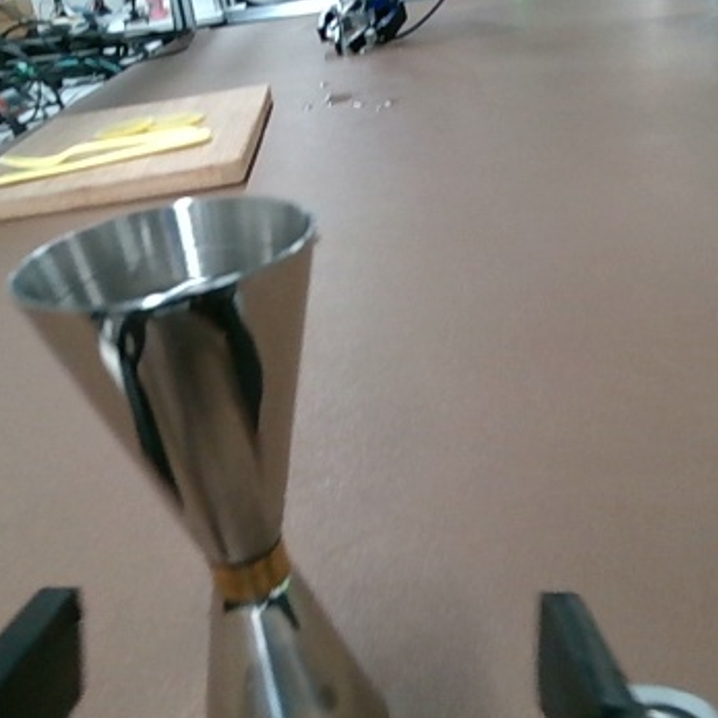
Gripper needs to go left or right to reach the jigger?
left

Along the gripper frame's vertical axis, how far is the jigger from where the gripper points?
up by 0.07 metres

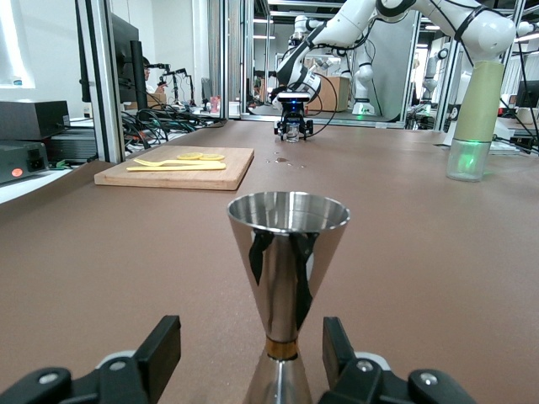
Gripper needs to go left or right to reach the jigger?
right

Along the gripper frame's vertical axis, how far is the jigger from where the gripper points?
up by 0.06 metres

